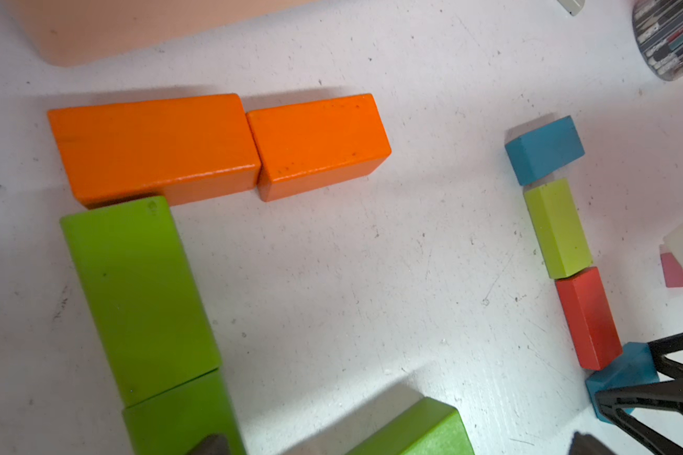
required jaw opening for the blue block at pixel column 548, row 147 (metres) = 0.03
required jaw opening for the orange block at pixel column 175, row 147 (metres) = 0.03
